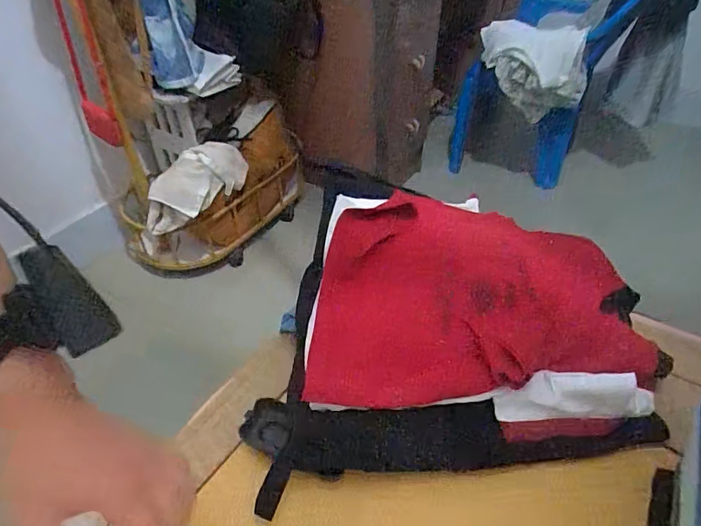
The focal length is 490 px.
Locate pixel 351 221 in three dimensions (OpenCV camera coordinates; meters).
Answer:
(0.002, -0.052, 0.606)

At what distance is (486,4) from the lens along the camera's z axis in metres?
2.111

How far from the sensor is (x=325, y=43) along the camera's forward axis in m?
1.190

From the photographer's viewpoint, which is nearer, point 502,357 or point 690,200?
point 502,357

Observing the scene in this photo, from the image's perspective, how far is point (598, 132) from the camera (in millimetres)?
1811

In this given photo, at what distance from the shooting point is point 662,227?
1936 millimetres

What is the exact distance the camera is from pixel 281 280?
1513mm

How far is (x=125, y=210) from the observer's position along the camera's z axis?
1.333 m

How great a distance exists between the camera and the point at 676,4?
143.7 centimetres

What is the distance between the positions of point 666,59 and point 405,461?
1667mm

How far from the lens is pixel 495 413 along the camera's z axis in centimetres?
47.0

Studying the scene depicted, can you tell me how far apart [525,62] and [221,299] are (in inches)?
44.51

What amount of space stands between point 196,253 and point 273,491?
1.017 m

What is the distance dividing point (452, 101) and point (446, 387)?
1362 millimetres

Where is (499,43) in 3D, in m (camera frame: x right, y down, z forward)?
(0.430, -0.637, 1.410)

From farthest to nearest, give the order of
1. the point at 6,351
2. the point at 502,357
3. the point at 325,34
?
the point at 325,34 > the point at 502,357 > the point at 6,351

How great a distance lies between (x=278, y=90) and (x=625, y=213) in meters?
1.472

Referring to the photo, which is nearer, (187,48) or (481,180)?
(187,48)

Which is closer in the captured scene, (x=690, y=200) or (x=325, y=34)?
(x=325, y=34)

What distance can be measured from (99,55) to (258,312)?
2.633 ft

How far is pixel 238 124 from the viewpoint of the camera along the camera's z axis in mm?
1314

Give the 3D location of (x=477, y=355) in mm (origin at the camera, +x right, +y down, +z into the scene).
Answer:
(129, 94, 496)

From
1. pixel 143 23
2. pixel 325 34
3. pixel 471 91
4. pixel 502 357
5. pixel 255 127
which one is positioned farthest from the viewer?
pixel 471 91
